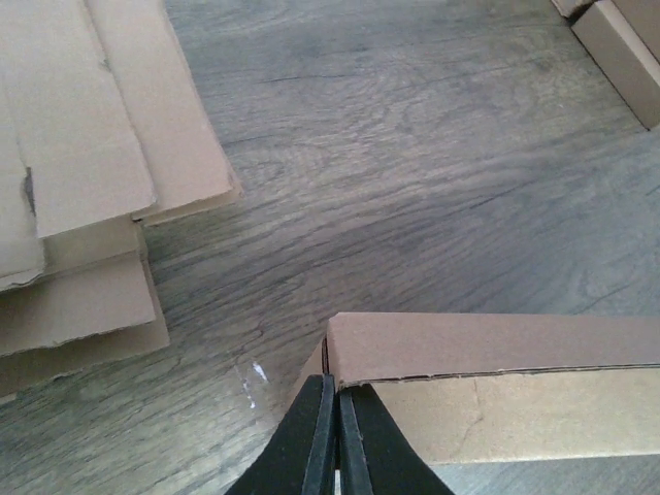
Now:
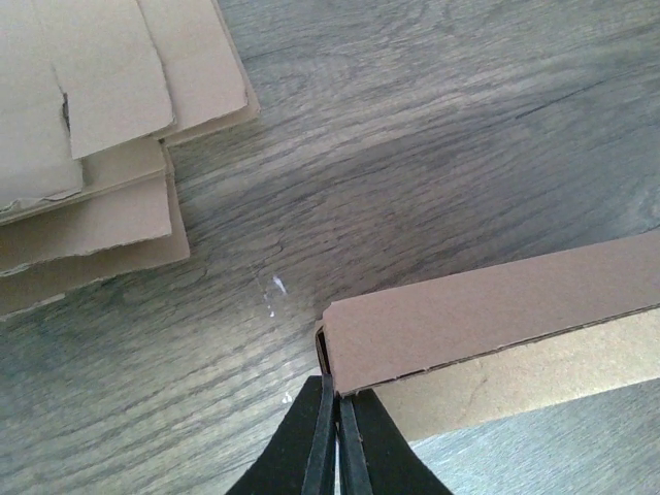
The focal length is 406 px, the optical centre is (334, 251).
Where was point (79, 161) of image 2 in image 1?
[43, 239]
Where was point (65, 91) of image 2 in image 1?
[29, 165]
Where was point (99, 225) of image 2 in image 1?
[67, 311]
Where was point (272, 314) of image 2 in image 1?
[253, 404]
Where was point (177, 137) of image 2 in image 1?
[157, 217]
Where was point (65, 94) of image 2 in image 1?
[29, 168]
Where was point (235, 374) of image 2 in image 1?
[211, 479]
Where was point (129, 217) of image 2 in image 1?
[103, 302]
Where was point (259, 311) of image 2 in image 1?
[238, 403]
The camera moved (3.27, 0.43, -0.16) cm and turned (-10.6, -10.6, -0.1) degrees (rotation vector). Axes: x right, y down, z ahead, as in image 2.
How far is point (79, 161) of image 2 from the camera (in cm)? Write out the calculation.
Same point in image 1: (43, 239)
Lens distortion: small
Without the rotation = (43, 239) rotated by (10.6, 10.6, 0.1) degrees = (140, 167)
Parallax in x = 140 - 79 = 61 px
Pixels from centre = 140 - 334 = -194 px
Depth = (focal length × move right - pixels from centre × move ahead) / parallax = (406 × 3.27 - (-194) × (-0.16)) / 61 = (1327.62 - 31.04) / 61 = 1296.58 / 61 = 21.3 cm
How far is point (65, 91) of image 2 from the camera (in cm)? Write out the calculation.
Same point in image 1: (29, 165)
Lens distortion: small
Without the rotation = (29, 165) rotated by (10.6, 10.6, 0.1) degrees = (121, 97)
Parallax in x = 121 - 65 = 56 px
Pixels from centre = 121 - 334 = -213 px
Depth = (focal length × move right - pixels from centre × move ahead) / parallax = (406 × 3.27 - (-213) × (-0.16)) / 56 = (1327.62 - 34.08) / 56 = 1293.54 / 56 = 23.1 cm
